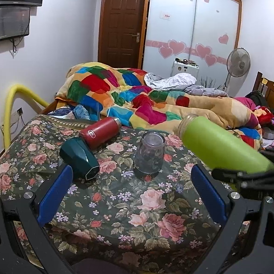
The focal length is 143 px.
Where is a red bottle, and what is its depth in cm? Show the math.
Pixel: (100, 131)
Opposite edges: (95, 122), (107, 140)
Apparent size = √((107 − 95)² + (140 − 122)²) = 22 px
Real size ≈ 6.0 cm
Distance from the camera = focal length × real size / apparent size = 143 × 6.0 / 22 = 39.0 cm
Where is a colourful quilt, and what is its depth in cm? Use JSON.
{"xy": [143, 100], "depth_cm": 75.9}
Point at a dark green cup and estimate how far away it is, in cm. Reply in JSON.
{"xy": [80, 160], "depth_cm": 28.2}
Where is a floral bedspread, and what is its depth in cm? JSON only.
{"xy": [131, 206], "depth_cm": 26.0}
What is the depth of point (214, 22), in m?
1.48
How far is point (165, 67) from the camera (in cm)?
205.5
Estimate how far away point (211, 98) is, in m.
0.75
